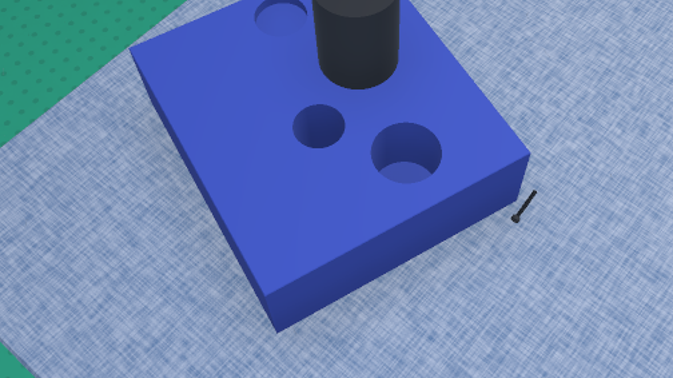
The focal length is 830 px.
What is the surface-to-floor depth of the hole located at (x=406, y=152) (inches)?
2

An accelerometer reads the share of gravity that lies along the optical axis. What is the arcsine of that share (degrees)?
61

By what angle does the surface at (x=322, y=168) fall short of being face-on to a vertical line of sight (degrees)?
0

